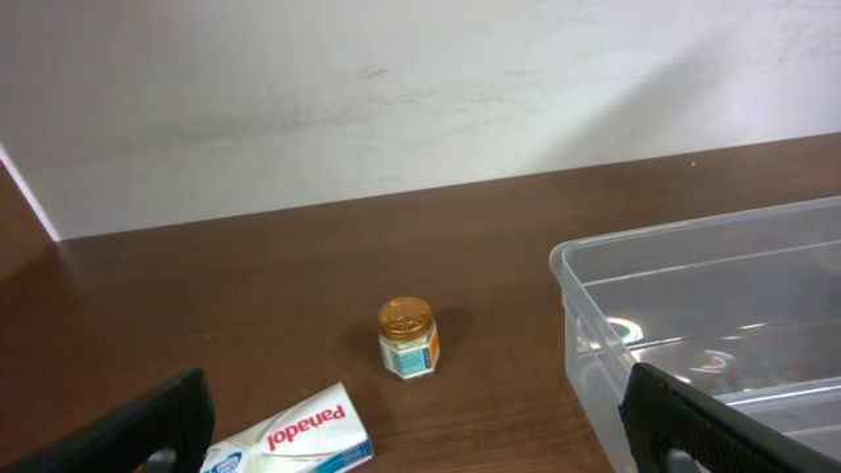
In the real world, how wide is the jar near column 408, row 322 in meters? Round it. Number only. 0.04
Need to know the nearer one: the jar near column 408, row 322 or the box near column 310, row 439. box
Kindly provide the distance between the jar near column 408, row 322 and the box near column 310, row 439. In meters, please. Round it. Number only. 0.10
